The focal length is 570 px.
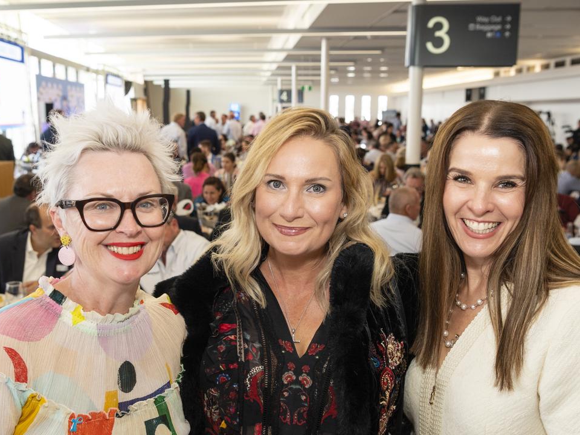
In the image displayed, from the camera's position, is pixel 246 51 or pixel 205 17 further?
pixel 246 51

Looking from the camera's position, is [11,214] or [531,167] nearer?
[531,167]

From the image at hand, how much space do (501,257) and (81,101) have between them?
18.1 meters

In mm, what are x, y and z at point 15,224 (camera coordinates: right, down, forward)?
(-2605, 66, 5409)

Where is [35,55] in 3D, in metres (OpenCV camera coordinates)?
(-6.33, -4.02, 14.16)

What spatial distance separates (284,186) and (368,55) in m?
14.7

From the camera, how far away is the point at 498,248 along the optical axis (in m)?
1.56

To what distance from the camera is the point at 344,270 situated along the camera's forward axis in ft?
5.52

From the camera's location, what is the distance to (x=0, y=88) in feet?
42.3

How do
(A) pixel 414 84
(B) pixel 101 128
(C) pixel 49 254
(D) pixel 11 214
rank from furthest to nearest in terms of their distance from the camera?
1. (A) pixel 414 84
2. (D) pixel 11 214
3. (C) pixel 49 254
4. (B) pixel 101 128

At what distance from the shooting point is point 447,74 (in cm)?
2349

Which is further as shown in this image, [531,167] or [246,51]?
[246,51]

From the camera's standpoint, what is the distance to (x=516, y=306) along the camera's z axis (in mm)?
1478

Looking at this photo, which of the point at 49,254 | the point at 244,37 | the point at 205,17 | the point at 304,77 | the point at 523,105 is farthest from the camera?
the point at 304,77

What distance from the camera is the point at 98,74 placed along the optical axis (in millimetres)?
19585

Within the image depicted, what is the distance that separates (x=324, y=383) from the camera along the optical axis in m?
1.59

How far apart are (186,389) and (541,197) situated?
1074 mm

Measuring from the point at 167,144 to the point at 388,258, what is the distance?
2.44 feet

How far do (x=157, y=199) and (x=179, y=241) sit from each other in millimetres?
2888

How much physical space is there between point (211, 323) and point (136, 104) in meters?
22.9

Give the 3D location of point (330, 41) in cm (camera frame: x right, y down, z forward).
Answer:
(93, -400, 1298)

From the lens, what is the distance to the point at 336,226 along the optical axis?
72.6 inches

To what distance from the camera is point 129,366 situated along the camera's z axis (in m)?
1.39
